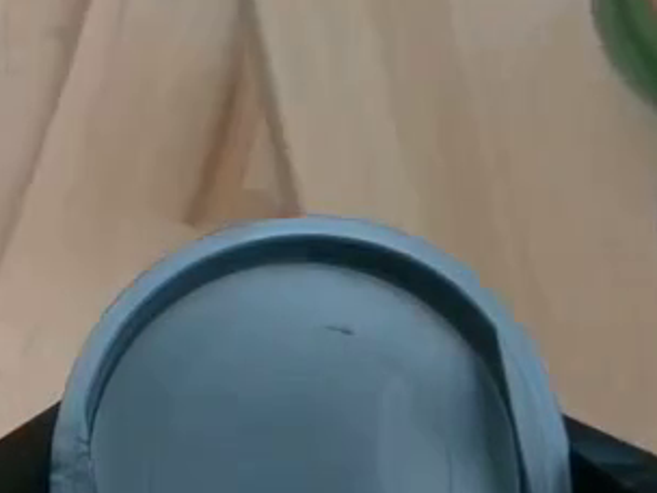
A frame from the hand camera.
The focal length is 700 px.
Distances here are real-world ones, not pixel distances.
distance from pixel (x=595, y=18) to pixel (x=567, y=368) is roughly 0.109 m
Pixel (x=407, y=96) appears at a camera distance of 0.203 m.
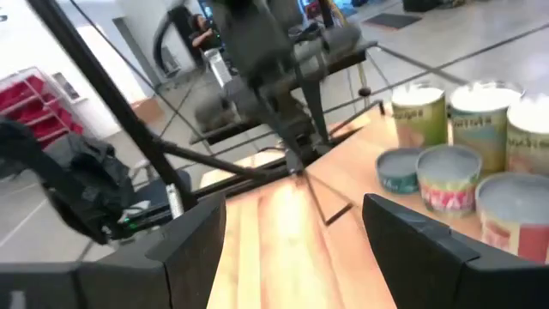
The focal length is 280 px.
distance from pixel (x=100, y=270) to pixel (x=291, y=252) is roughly 0.543 m
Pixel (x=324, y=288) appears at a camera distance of 0.462 m.
